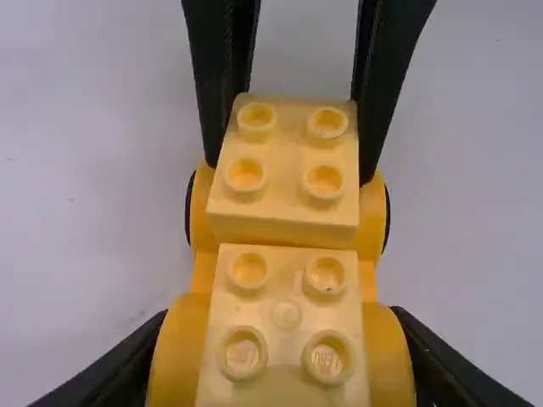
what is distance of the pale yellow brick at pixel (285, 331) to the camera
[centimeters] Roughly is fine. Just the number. 7
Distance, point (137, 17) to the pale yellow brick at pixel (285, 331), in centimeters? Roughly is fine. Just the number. 20
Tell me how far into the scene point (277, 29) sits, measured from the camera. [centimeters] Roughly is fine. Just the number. 19
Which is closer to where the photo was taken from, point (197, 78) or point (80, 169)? point (197, 78)
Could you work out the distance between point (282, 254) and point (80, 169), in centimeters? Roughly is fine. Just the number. 10
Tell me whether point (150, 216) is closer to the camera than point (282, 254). no
